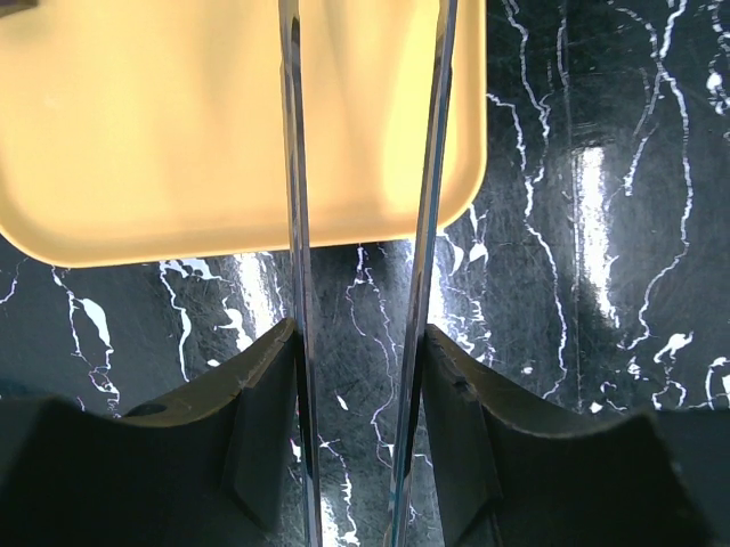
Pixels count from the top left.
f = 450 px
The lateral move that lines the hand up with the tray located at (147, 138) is 10 centimetres to the left.
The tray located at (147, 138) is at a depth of 20 centimetres.
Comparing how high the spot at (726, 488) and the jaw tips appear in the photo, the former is lower.
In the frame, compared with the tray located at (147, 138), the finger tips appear lower.
